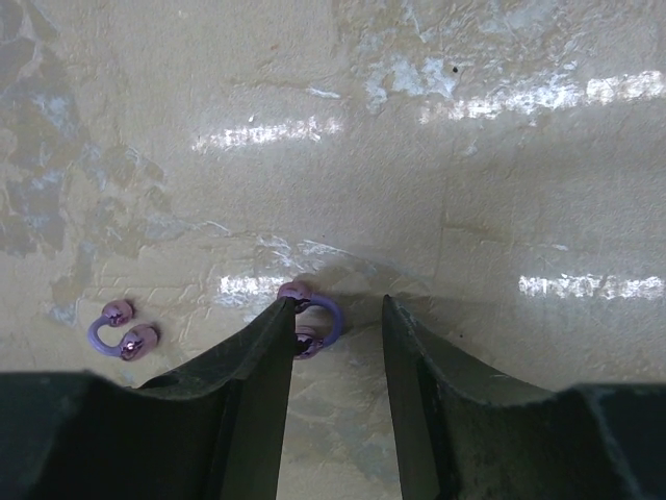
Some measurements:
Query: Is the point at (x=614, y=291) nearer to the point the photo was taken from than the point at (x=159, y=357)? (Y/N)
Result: Y
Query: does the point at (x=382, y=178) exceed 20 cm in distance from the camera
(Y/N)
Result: N
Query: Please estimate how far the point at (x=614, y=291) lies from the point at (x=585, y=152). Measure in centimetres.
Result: 4.4 cm
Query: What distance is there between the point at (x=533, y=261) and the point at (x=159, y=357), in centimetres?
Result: 16.9 cm
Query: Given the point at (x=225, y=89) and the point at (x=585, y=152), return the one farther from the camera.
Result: The point at (x=225, y=89)
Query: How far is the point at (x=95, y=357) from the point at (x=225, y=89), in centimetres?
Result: 15.3 cm
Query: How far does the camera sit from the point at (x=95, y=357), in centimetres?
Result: 21.0 cm
